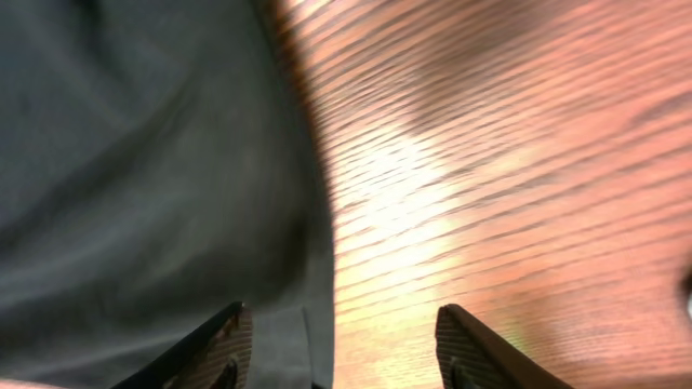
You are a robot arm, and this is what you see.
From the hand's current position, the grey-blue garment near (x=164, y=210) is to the left.
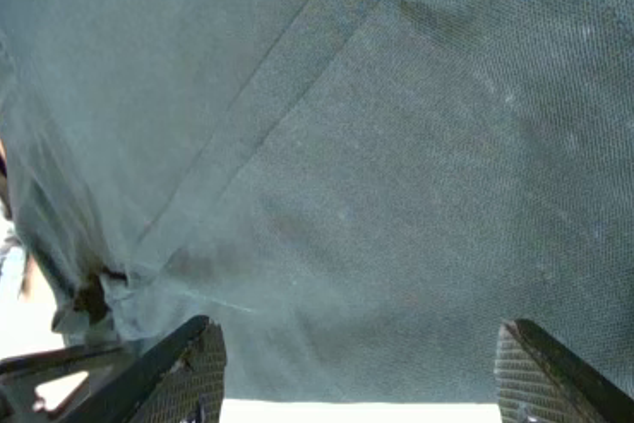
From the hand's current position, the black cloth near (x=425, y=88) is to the right.
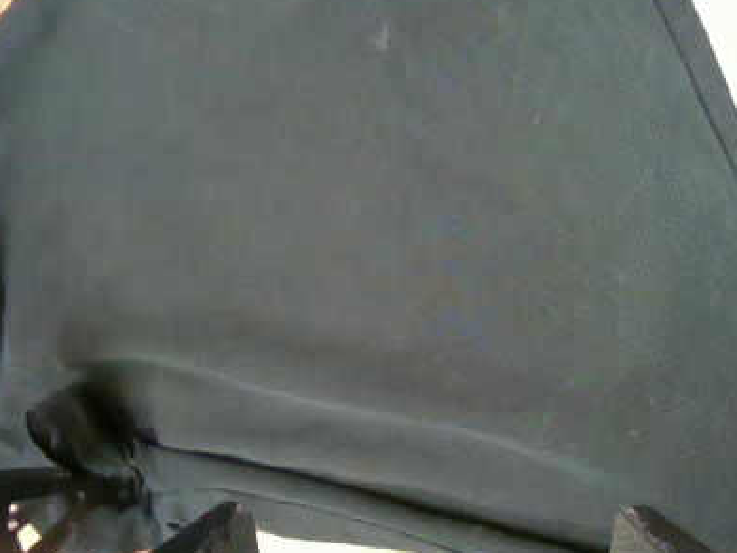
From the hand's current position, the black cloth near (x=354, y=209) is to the left.
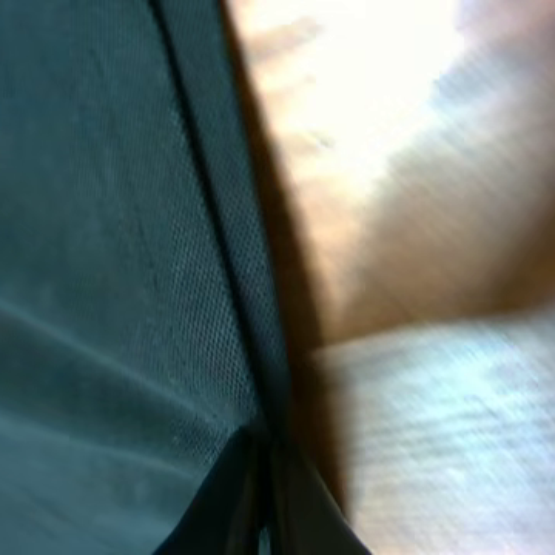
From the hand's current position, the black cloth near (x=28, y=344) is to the left.
